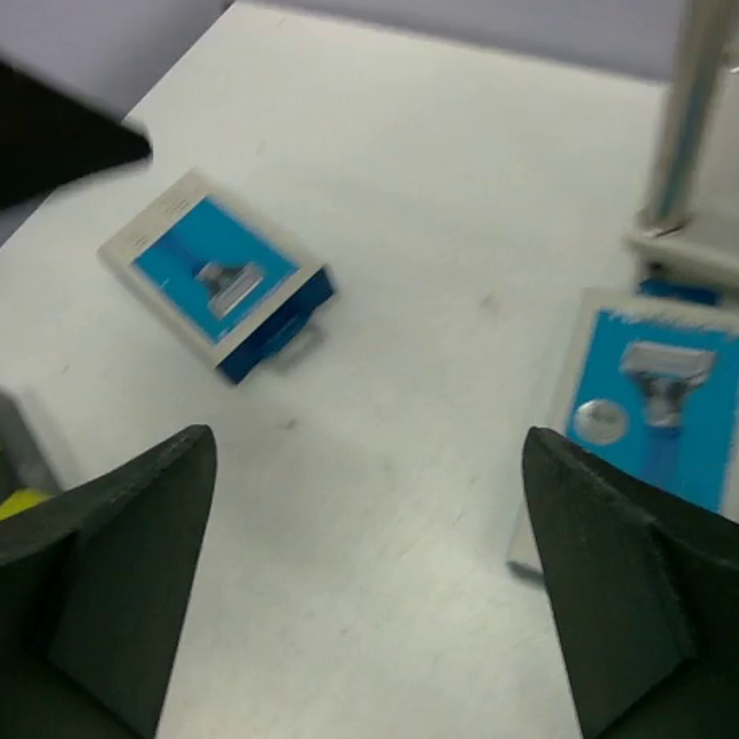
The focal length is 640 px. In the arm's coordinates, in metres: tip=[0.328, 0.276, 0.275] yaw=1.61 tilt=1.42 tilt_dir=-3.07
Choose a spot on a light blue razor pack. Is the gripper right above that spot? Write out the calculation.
Light blue razor pack: pixel (665, 376)
Where the gripper would land: (481, 610)
Gap right in the image ≈ 0.126 m
Gap up in the image ≈ 0.120 m
Image right, in the arm's axes = (cos(yaw), sin(yaw)) = (cos(1.61), sin(1.61)) = (-0.039, 0.999)
Image up, in the arm's axes = (-sin(yaw), cos(yaw)) = (-0.999, -0.039)
Move = gap right × image right + gap up × image up = 0.126 × (-0.039, 0.999) + 0.120 × (-0.999, -0.039) = (-0.125, 0.121) m
Target = tip + move = (0.328, 0.276) + (-0.125, 0.121) = (0.203, 0.397) m
Distance to move = √((-0.125)² + 0.121²) = 0.174 m
Lined up (within 0.02 m)? 0.174 ≥ 0.02, so no
